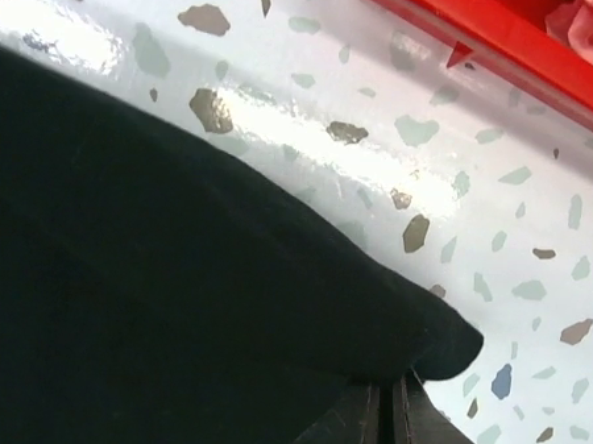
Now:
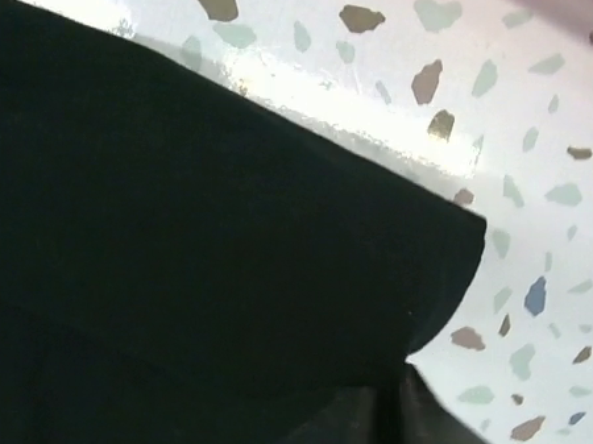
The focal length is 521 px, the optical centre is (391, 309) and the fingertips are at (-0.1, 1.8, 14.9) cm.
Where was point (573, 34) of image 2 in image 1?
[539, 150]
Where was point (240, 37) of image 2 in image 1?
[234, 147]
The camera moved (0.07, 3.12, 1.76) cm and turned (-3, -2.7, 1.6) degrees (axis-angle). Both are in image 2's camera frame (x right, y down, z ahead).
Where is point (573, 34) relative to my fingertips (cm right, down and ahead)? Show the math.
In image 1: (539, 150)
Lens distortion: small
Corrected for the turn = (539, 150) rotated by (3, 2.7, -1.6) degrees = (564, 112)
Shift in y = 112 - 34 = 78 px
Pixels from centre = 112 - 309 = -197 px
Depth = (focal length * move down - pixels from centre * move ahead) / shift = (521 * 3.12 - (-197) * 1.76) / 78 = (1625.52 - (-346.72)) / 78 = 1972.24 / 78 = 25.3 cm
Right of the camera ~ 9.0 cm
Down from the camera ~ -13.5 cm
Offset = (right, down, depth) - fingertips = (9.0, -13.5, 25.3) - (-0.1, 1.8, 14.9) = (9.1, -15.3, 10.4) cm
Between the fingers? no
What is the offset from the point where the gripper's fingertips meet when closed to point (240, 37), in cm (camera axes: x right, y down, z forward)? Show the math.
In image 1: (234, 147)
Lens distortion: small
Corrected for the turn = (234, 147) rotated by (3, 2.7, -1.6) degrees = (253, 123)
Shift in y = 123 - 37 = 86 px
Pixels from centre = 123 - 309 = -186 px
Depth = (focal length * move down - pixels from centre * move ahead) / shift = (521 * 3.12 - (-186) * 1.76) / 86 = (1625.52 - (-327.36)) / 86 = 1952.88 / 86 = 22.7 cm
Right of the camera ~ -6.7 cm
Down from the camera ~ -12.0 cm
Offset = (right, down, depth) - fingertips = (-6.7, -12.0, 22.7) - (-0.1, 1.8, 14.9) = (-6.6, -13.8, 7.8) cm
Between the fingers? no
